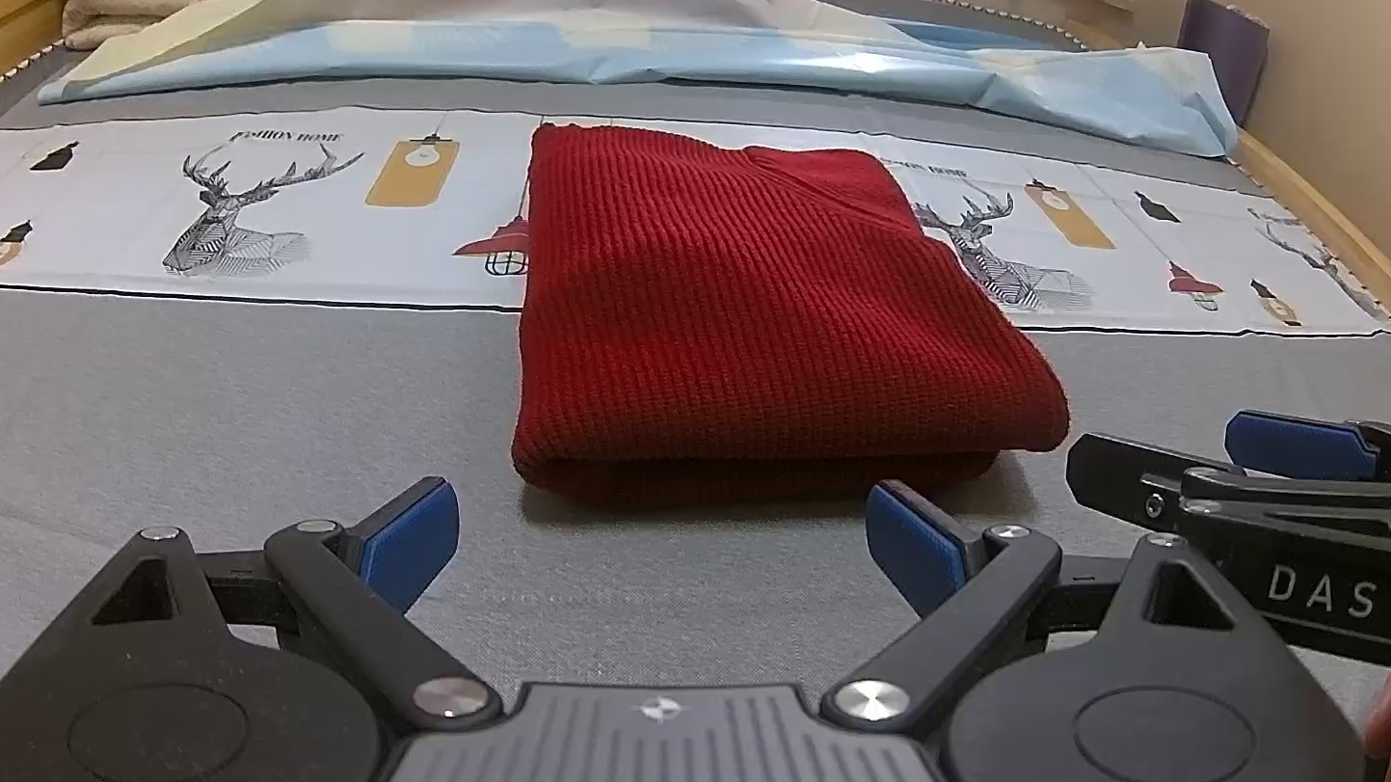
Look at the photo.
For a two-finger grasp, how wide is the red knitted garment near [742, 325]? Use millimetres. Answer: 252 mm
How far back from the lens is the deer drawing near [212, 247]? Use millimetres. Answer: 463 mm
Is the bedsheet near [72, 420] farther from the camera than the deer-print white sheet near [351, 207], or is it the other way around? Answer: The deer-print white sheet
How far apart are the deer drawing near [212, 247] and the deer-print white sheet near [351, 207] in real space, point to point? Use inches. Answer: 4.6 in
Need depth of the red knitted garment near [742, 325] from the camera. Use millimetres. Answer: 318 mm
